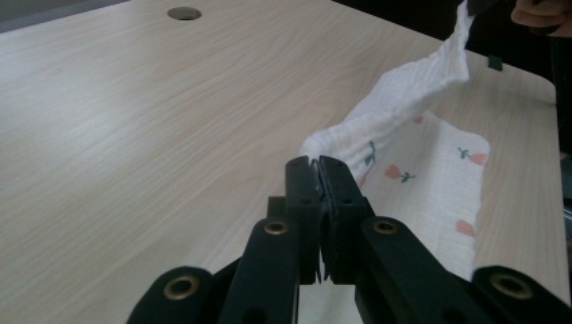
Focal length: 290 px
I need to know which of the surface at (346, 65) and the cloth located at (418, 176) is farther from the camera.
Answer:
surface at (346, 65)
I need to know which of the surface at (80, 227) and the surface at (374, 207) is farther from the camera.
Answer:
surface at (374, 207)
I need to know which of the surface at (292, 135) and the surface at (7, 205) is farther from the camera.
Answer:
surface at (292, 135)
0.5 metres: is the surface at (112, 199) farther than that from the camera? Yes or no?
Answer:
No
